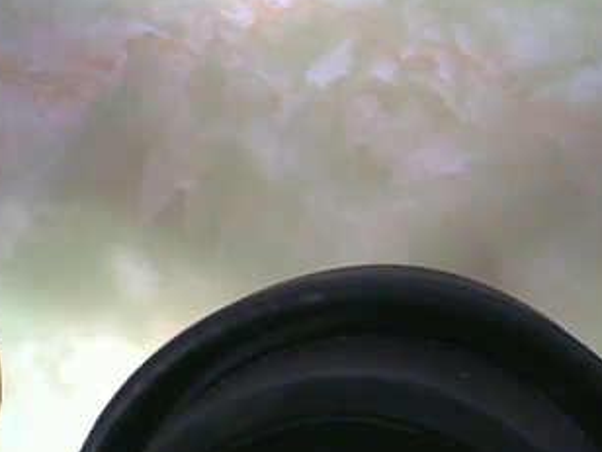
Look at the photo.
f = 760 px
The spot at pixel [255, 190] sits 8.4 inches from the camera.
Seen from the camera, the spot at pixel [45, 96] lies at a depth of 8.9 inches.
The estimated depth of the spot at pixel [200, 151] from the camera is 8.5 inches.
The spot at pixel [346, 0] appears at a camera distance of 8.3 inches.
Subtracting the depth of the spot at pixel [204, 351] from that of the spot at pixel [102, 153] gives 4.9 inches.
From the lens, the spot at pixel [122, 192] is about 8.7 inches away.
